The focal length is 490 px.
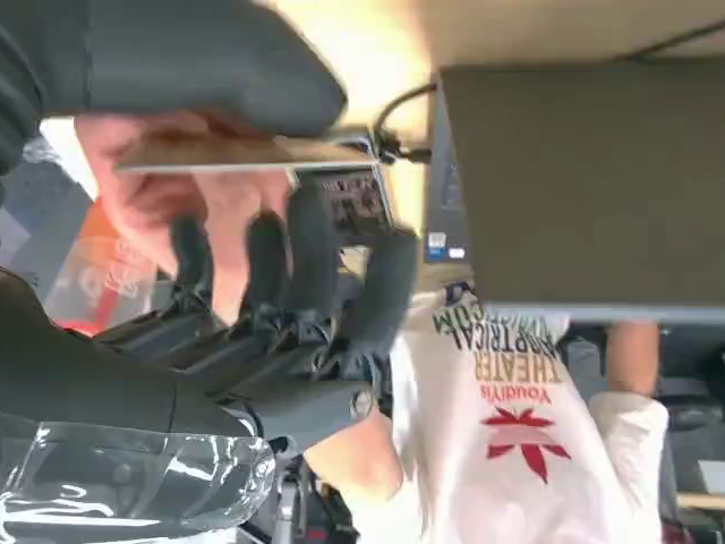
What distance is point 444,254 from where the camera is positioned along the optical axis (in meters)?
0.571

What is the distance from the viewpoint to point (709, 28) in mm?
325

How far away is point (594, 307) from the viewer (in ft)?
0.558

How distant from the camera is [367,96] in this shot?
39.1 centimetres

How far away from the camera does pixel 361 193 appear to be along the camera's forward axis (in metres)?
0.479

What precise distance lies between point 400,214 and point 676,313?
0.376 meters

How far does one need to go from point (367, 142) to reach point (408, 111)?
43 millimetres

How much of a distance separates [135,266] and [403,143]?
0.824ft

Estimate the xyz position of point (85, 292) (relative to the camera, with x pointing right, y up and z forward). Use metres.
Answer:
(-0.219, -0.017, 0.372)

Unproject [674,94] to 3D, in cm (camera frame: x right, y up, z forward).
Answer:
(18.1, 10.3, 29.6)

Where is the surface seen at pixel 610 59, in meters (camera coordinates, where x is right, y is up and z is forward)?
(0.171, 0.147, 0.349)

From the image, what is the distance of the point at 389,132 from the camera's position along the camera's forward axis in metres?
0.422

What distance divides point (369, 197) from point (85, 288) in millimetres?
266

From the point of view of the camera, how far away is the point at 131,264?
0.387 meters

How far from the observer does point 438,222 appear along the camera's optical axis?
1.704 feet

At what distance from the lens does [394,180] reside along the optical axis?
484 mm
